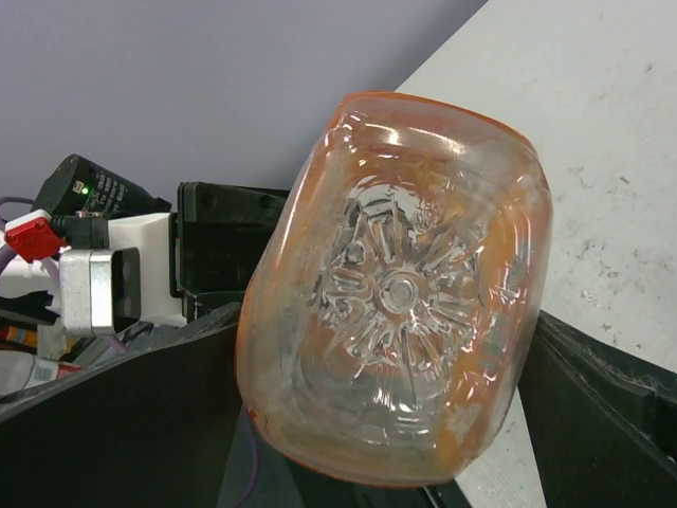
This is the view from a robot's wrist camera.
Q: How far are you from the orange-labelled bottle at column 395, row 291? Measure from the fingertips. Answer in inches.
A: 1.4 inches
